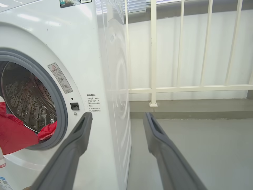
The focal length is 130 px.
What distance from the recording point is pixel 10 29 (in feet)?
0.877

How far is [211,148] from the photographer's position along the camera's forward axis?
0.768 m

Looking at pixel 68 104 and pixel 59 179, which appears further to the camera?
pixel 68 104

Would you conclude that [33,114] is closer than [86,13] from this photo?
No

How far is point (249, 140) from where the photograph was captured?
79.9 cm

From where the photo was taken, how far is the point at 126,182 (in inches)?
21.24

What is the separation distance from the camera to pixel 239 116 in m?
1.018

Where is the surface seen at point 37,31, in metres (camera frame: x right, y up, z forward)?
(-0.193, 0.139, 0.255)

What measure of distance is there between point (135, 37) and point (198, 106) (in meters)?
0.761

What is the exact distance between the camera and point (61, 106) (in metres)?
0.334

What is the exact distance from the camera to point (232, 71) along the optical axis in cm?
107.1

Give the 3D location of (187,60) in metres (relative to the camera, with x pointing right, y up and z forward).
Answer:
(0.472, 0.274, 1.060)

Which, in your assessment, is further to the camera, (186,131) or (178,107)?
(178,107)

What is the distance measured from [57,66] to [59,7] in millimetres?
125

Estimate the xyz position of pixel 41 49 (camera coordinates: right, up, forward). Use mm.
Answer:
(-202, 108, 282)

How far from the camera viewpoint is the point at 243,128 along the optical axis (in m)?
0.906

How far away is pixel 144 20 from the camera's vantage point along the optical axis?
0.954 m

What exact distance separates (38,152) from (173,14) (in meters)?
1.149

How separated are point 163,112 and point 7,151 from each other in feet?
3.301

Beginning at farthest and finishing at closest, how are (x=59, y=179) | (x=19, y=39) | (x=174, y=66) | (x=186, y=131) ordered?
1. (x=174, y=66)
2. (x=186, y=131)
3. (x=19, y=39)
4. (x=59, y=179)

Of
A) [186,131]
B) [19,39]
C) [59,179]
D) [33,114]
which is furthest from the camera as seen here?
[186,131]

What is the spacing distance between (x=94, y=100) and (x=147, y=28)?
0.876m

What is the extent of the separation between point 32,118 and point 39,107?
0.267 ft
